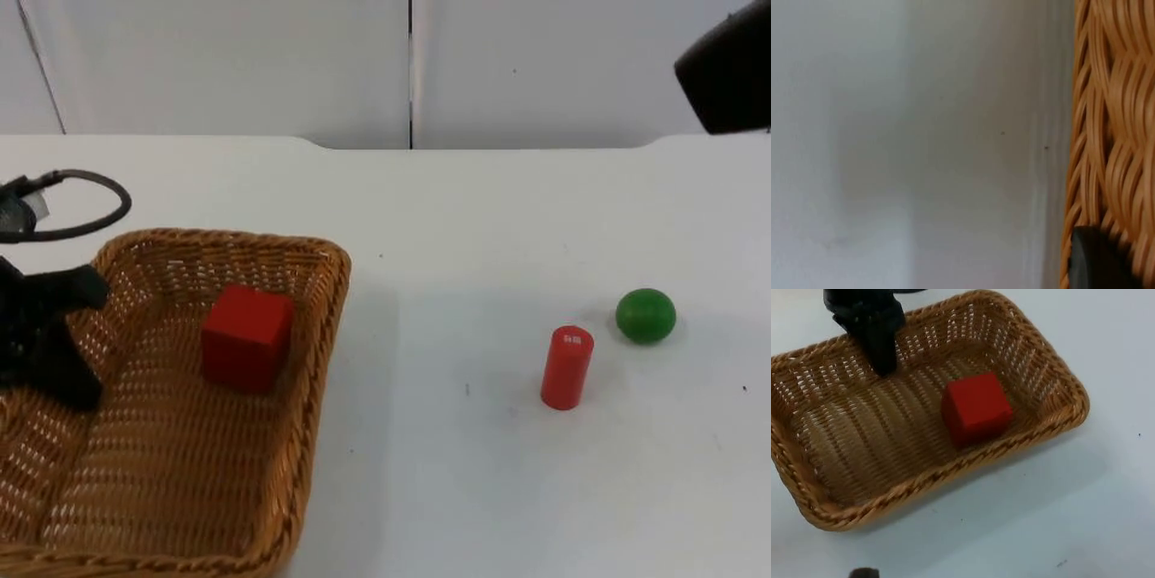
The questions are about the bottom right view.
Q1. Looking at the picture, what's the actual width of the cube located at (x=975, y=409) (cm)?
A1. Just about 7.2 centimeters.

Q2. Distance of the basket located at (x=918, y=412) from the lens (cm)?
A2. Around 54.7 centimeters.

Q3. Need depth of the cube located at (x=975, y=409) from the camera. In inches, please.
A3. About 19.0 inches from the camera.

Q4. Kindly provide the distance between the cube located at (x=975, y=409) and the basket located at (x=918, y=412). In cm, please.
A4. Roughly 8.3 centimeters.

